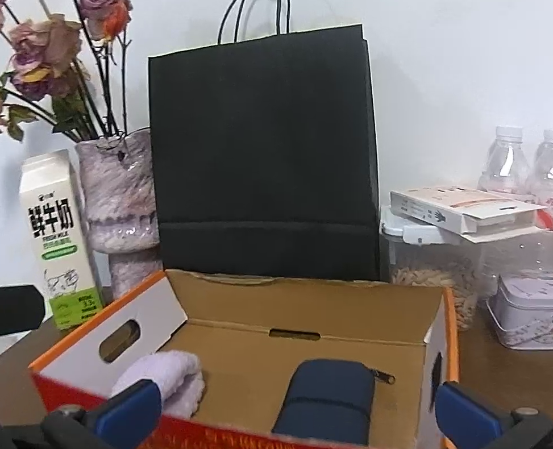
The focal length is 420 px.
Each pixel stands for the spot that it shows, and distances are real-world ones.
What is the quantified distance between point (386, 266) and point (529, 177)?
214 millimetres

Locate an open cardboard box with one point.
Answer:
(298, 312)

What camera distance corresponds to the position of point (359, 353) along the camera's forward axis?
41.1 centimetres

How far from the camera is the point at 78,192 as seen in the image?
50.5cm

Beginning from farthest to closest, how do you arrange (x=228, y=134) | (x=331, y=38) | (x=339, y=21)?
1. (x=339, y=21)
2. (x=228, y=134)
3. (x=331, y=38)

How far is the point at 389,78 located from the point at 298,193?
0.192 meters

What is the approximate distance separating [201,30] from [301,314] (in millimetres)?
394

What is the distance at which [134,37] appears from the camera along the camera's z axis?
0.559 meters

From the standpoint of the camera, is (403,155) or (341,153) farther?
(403,155)

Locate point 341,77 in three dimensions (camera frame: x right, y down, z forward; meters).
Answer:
(0.060, -0.141, 0.382)

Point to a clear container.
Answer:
[441, 272]

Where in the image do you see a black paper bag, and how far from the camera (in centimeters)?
(267,158), 43.5 centimeters

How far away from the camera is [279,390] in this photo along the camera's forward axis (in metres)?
0.370

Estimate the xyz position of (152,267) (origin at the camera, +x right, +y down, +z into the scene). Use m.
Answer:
(-0.163, 0.054, 0.534)

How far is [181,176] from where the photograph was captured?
0.472 meters

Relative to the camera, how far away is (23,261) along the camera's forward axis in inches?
29.68

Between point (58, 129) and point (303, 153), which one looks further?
point (58, 129)

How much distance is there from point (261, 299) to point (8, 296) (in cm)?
33.3

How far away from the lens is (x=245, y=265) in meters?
0.471

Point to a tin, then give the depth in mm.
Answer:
(543, 309), 360 mm

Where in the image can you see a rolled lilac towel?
(162, 375)

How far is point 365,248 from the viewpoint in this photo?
420mm

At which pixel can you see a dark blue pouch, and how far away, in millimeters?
[327,403], 296 millimeters
